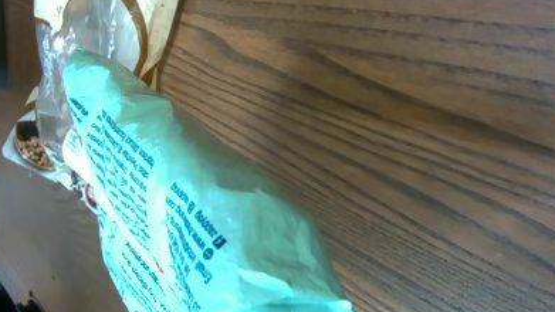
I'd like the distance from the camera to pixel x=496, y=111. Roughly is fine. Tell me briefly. The estimated depth of pixel x=496, y=111 from the camera is 0.15 metres.
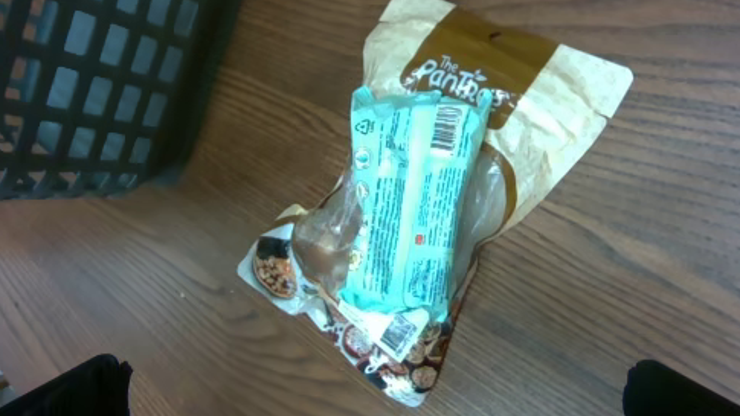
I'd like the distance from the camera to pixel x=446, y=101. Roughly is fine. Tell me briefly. The estimated depth of pixel x=446, y=101 from the camera is 0.26 metres.
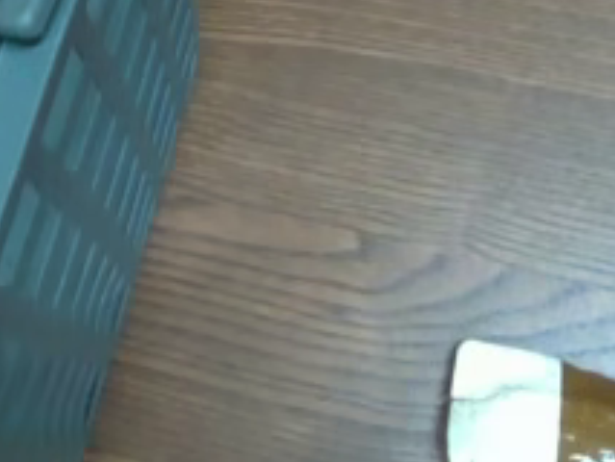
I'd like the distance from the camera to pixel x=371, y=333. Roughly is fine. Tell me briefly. The estimated depth of pixel x=371, y=333 from the camera is 0.43 metres.
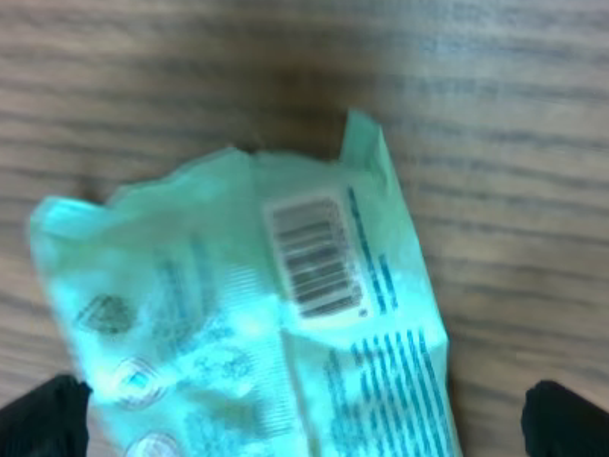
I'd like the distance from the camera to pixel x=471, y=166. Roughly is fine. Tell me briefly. The estimated depth of pixel x=471, y=166 from the camera is 0.11 metres.
